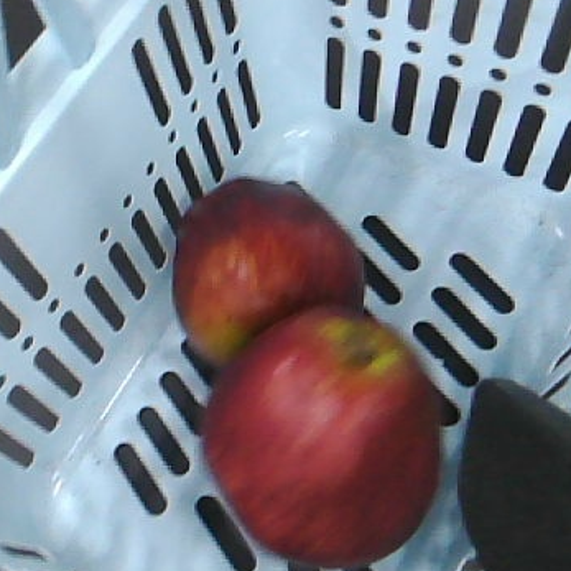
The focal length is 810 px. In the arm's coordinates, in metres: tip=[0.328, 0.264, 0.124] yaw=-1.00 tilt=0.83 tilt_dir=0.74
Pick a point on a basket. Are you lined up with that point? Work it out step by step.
Basket: pixel (443, 50)
Spot straight below the gripper: (255, 564)
Offset right in the picture ≈ 0.082 m
Offset up in the picture ≈ 0.176 m
Picture right, in the arm's axes = (cos(yaw), sin(yaw)) = (cos(-1.00), sin(-1.00)) = (0.540, -0.841)
Picture up, in the arm's axes = (-sin(yaw), cos(yaw)) = (0.841, 0.540)
Move = offset right × picture right + offset up × picture up = 0.082 × (0.540, -0.841) + 0.176 × (0.841, 0.540) = (0.192, 0.026) m
New position = tip + move = (0.328, 0.264) + (0.192, 0.026) = (0.520, 0.290) m
Length of the move = √(0.192² + 0.026²) = 0.194 m
Lined up (within 0.02 m)? 0.194 ≥ 0.02, so no
